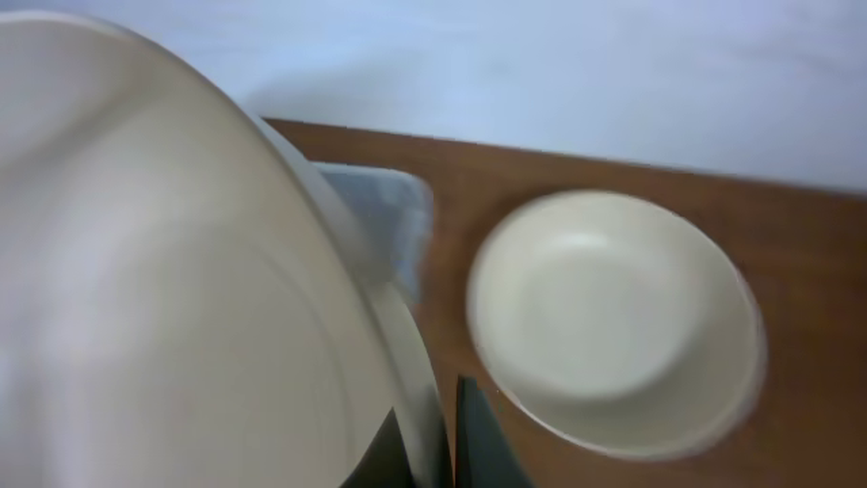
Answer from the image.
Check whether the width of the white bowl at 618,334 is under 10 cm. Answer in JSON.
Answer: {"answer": false}
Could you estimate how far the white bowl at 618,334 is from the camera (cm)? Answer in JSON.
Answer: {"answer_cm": 36.0}
